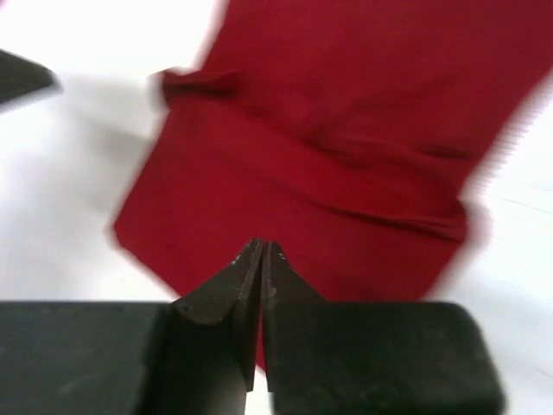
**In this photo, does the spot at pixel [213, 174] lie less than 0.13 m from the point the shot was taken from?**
no

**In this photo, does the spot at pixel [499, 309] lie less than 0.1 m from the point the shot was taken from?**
no

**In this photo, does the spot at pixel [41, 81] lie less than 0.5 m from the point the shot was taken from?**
yes

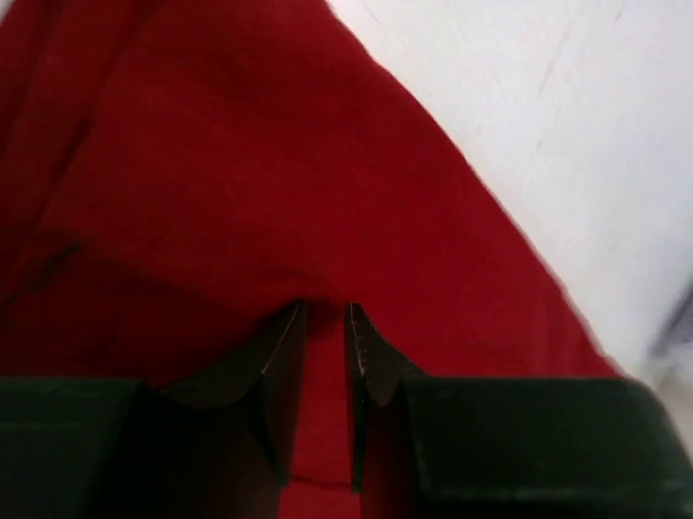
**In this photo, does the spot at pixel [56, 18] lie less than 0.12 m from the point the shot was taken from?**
yes

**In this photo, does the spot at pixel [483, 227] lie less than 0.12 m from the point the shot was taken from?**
no

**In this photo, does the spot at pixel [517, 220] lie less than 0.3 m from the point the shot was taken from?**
yes

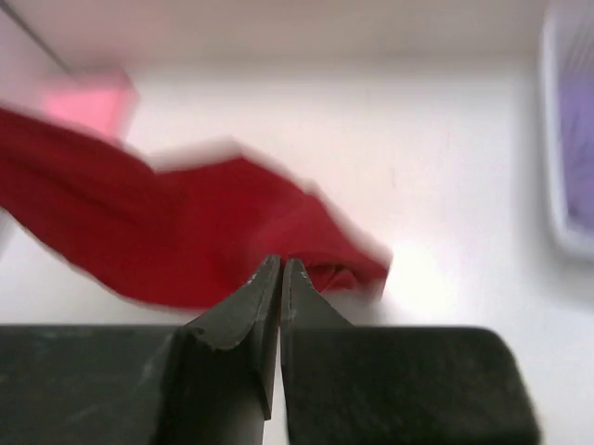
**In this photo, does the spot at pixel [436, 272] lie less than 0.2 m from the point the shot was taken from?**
no

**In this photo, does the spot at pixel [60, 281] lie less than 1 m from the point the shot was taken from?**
yes

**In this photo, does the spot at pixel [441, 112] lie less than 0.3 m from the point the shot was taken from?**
no

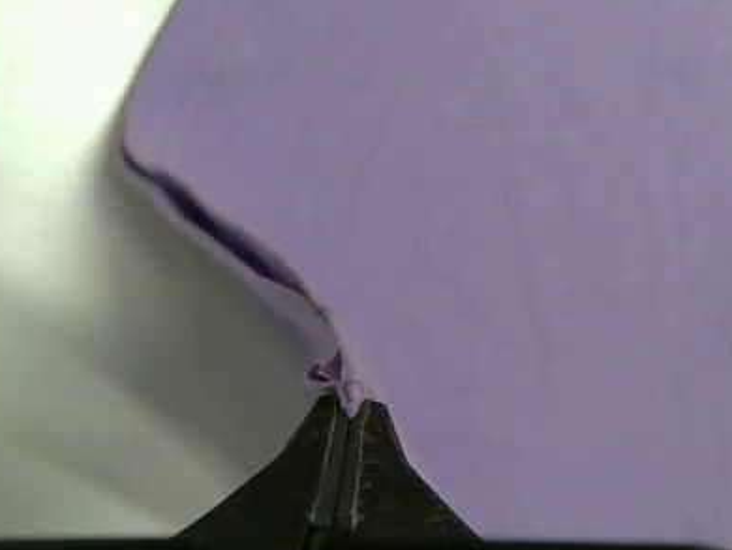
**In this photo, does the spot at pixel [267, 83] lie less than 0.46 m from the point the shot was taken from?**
yes

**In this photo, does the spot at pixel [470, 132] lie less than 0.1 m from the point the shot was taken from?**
no

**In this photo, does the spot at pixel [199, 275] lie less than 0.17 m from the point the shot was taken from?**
no

